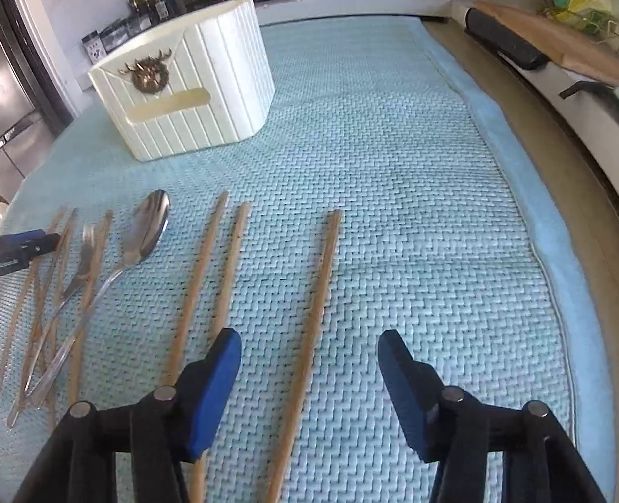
From the camera's viewpoint, is the holder @ (183, 94) closer in than the lone chopstick @ (320, 278)? Answer in JSON.
=> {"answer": false}
What's the depth to the surface at (257, 139)? Answer in centimeters. Answer in JSON.
=> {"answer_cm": 27.3}
Along the viewing direction, how far away is the surface at (556, 362)? Answer in centimeters. Answer in JSON.
=> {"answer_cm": 12.0}
does the surface at (114, 196) exceed 64 centimetres in distance from the camera
Answer in JSON.
=> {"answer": false}
The surface at (314, 0) vs the surface at (461, 289): is the first one nearer the camera? Answer in JSON.
=> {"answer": false}
